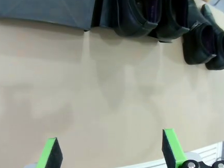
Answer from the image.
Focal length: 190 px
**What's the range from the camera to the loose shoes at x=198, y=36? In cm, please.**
52.4

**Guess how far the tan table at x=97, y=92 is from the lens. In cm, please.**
45.3

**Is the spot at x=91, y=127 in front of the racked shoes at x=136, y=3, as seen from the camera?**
Nope.

